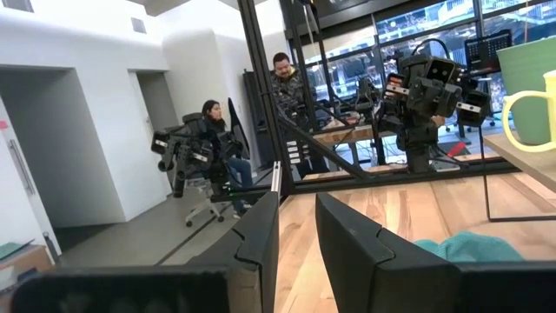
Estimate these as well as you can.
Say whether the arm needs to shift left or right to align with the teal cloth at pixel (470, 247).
Easy: right.
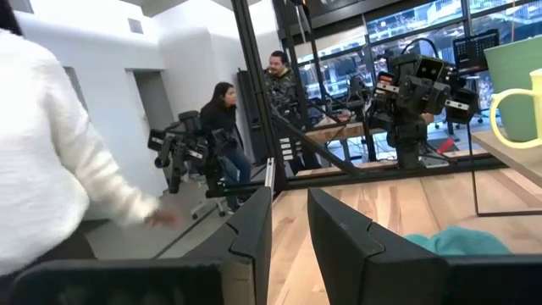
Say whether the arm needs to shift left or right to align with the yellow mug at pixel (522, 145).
Easy: right.
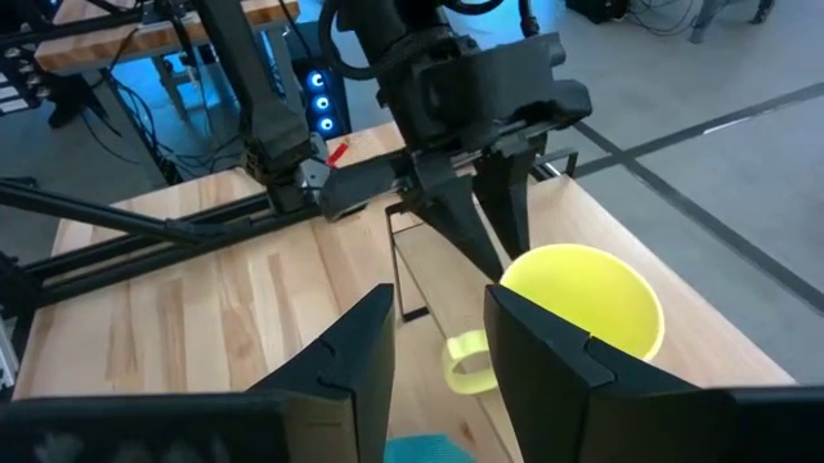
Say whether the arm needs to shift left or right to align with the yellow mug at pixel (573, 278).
Easy: right.
